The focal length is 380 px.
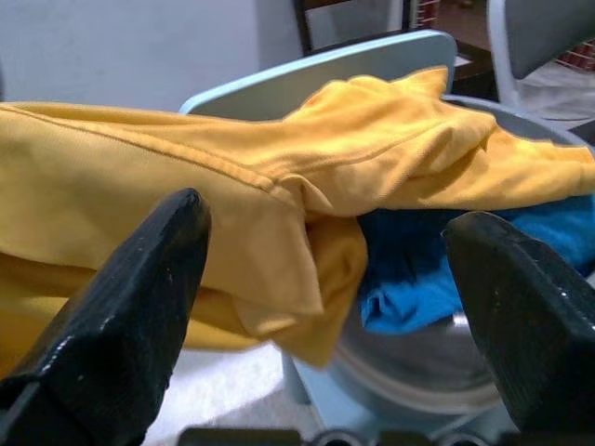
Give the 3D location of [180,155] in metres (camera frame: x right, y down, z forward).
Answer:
(-0.050, -0.027, 0.163)

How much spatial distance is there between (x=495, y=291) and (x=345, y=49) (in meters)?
0.46

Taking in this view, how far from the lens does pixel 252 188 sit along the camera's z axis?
7.04 inches

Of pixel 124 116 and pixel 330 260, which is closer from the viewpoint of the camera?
pixel 124 116

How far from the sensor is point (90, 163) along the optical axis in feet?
0.49

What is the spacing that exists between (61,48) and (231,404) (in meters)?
1.00

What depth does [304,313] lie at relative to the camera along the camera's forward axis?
22.1cm

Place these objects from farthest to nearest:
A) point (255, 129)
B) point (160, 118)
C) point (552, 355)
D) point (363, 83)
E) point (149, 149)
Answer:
point (363, 83) → point (255, 129) → point (160, 118) → point (149, 149) → point (552, 355)

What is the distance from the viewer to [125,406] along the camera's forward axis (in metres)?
0.06

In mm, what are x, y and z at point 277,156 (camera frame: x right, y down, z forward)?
(-10, -33, 205)

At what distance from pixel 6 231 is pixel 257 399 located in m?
0.77

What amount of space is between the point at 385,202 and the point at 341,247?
0.130ft

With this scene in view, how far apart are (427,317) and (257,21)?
3.603 feet

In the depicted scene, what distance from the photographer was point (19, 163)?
147mm

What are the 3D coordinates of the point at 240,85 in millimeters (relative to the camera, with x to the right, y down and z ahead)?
(-66, -154, 439)

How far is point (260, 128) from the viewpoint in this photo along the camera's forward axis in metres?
0.23

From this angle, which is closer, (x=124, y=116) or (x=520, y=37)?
(x=124, y=116)

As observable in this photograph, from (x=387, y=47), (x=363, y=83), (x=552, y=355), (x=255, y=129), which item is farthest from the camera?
(x=387, y=47)

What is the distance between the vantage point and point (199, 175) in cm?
16.4

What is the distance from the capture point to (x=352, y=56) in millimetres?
465

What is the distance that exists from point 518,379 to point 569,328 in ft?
0.06

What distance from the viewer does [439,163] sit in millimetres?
239

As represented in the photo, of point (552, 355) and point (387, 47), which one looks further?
point (387, 47)
